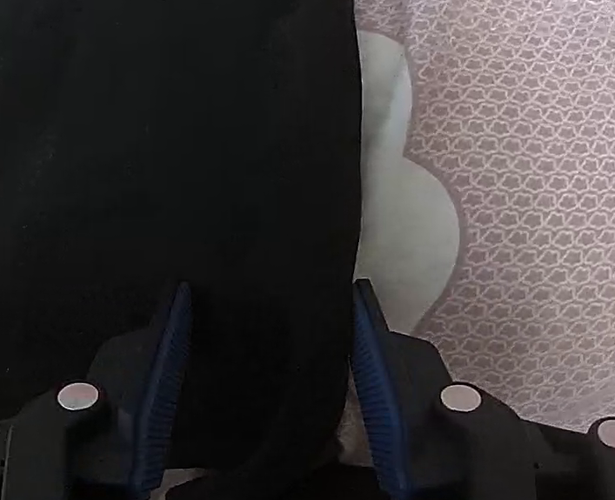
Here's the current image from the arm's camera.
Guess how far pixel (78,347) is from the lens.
4.4 inches.
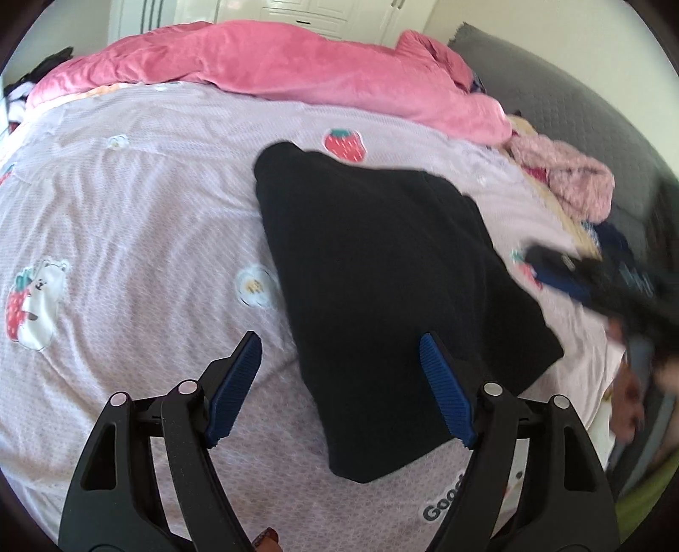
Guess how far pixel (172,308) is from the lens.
6.2 inches.
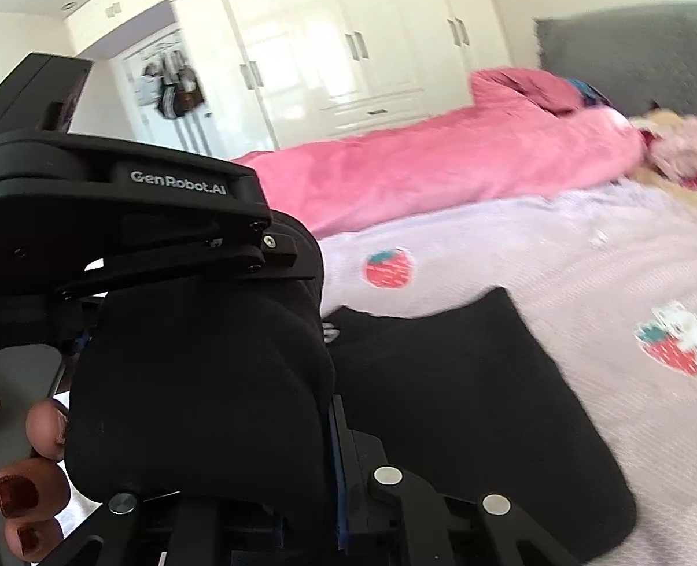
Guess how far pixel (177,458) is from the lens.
2.5 inches.
